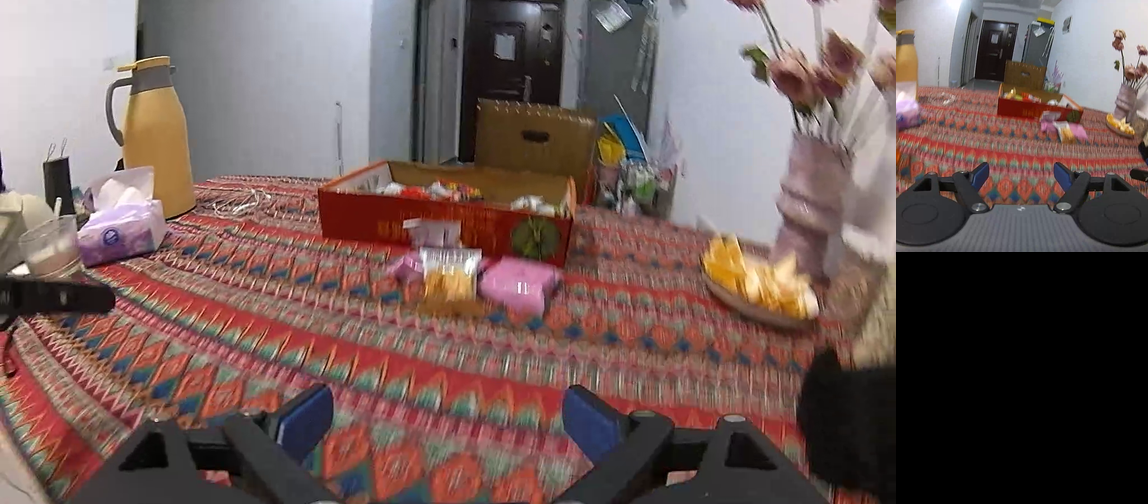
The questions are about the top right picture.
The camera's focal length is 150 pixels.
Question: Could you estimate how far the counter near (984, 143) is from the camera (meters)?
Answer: Roughly 0.346 meters

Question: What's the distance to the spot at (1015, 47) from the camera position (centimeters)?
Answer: Roughly 433.9 centimeters

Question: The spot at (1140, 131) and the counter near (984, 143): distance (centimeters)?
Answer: Roughly 78.7 centimeters

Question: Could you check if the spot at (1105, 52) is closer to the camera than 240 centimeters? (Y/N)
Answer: Y

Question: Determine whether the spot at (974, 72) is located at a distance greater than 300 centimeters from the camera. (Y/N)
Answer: Y

